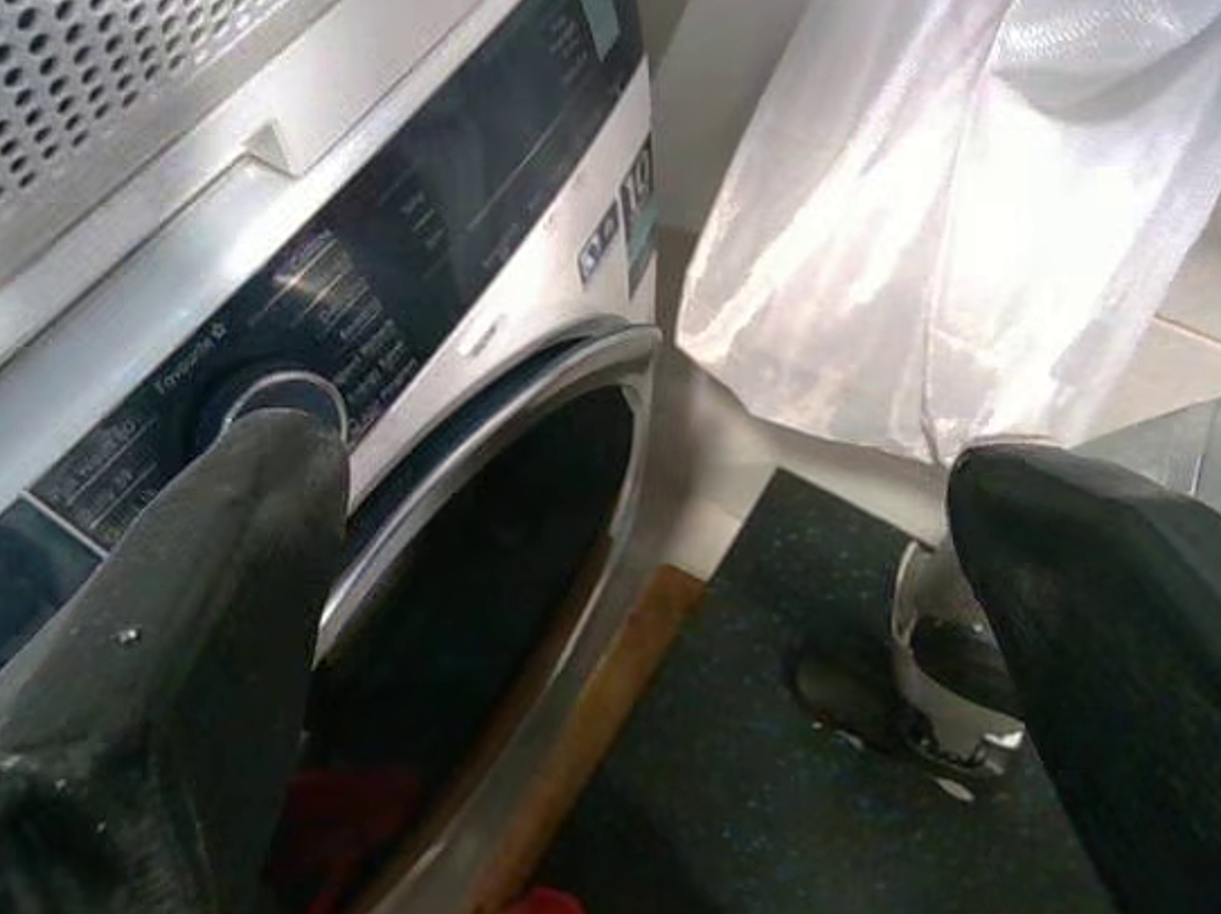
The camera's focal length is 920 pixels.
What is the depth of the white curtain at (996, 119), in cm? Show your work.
Physical size ≈ 20.1 cm
Edge pixels: (799, 21), (1204, 223)
Size in pixels = √((1204 - 799)² + (223 - 21)²) = 453 px
Distance from the camera = focal length · physical size / size in pixels = 920 · 20.1 / 453 = 40.8 cm
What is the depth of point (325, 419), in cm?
31.6
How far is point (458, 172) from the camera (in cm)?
34.5
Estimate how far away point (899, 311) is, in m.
0.507
